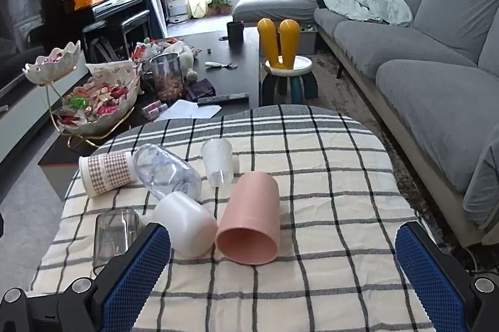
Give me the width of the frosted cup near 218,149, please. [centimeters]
4.4 centimeters.
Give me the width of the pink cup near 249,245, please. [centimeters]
6.5 centimeters.
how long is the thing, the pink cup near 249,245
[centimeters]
12.0 centimeters.
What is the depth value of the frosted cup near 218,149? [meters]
0.439 meters.
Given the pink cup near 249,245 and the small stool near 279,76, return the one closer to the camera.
The pink cup.
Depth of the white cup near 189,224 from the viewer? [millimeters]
308 millimeters.
